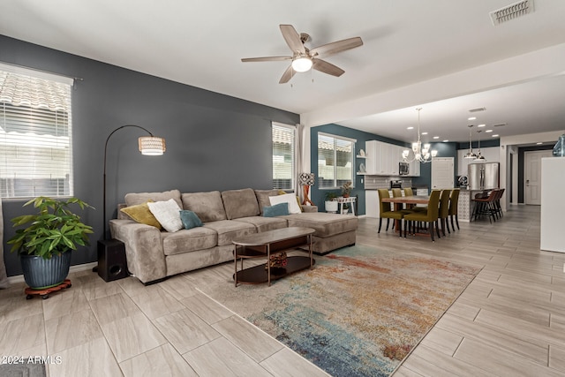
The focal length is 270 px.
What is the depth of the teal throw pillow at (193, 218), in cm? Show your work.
Edges: (180, 219), (201, 219)
True size ≈ 27.1 cm
Apparent size = 201 − 180 = 21 px
Depth = focal length × true size ÷ apparent size = 270 × 27.1 ÷ 21 = 348.4 cm
